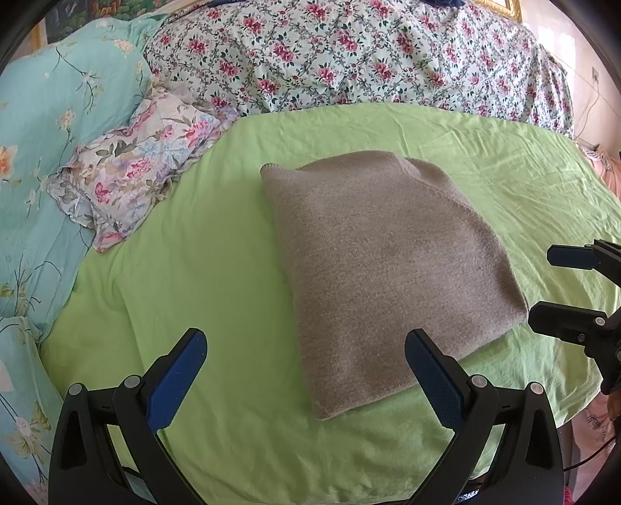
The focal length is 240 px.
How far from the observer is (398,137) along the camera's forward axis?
0.40m

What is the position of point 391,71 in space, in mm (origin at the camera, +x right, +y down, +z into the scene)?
(205, -453, 413)

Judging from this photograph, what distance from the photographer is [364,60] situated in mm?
403

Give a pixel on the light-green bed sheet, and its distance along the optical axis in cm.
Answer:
[201,279], 26.9 cm

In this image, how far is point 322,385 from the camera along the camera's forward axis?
154mm

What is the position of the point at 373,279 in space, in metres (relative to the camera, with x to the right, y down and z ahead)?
(0.052, 0.014, 0.181)

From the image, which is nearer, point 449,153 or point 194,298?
point 194,298

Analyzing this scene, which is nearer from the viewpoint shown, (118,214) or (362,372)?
(362,372)

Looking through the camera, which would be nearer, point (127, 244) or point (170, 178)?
point (127, 244)

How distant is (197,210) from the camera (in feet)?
1.16

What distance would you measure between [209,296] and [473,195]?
16.01 inches

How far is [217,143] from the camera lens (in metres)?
0.46

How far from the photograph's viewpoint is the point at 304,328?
0.586ft

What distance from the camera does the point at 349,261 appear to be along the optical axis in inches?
7.40

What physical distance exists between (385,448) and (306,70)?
64.0 cm

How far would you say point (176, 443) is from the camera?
0.15 m

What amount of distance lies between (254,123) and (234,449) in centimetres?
57.4

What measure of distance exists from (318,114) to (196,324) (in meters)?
0.49
